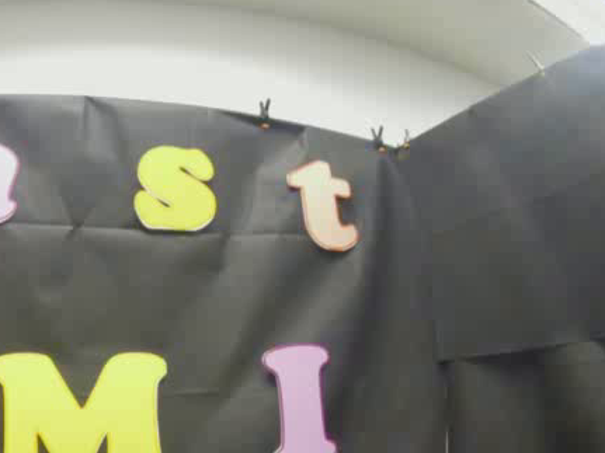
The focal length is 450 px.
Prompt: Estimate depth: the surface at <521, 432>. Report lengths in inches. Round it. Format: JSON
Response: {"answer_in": 34}

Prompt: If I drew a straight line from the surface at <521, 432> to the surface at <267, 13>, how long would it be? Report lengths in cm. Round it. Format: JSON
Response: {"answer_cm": 191}

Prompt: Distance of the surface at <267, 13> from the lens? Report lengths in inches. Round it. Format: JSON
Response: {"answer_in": 70}

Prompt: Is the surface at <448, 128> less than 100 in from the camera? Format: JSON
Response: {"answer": true}

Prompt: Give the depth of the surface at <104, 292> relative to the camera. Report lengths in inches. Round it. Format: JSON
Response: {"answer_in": 32}

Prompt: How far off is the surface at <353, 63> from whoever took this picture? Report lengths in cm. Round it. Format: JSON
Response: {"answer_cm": 181}

